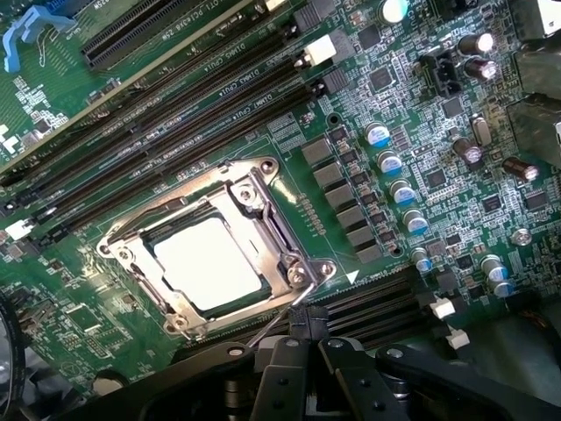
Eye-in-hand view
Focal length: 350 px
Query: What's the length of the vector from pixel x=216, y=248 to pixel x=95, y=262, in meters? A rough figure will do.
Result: 0.07 m
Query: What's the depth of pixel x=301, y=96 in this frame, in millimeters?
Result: 127 mm
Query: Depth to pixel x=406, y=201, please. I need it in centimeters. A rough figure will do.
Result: 14 cm
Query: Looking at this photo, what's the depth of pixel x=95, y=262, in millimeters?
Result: 177 mm
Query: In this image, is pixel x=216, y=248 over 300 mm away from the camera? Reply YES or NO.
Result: NO
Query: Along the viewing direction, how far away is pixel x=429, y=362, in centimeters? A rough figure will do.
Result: 9 cm
